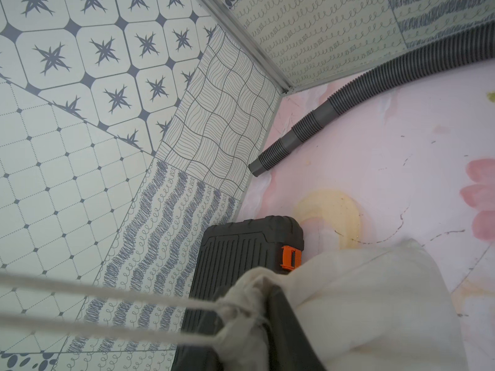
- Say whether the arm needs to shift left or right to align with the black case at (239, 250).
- left
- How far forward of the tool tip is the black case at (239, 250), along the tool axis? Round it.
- 26 cm
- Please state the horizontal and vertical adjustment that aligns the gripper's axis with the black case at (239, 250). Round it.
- left: 2 cm and down: 22 cm
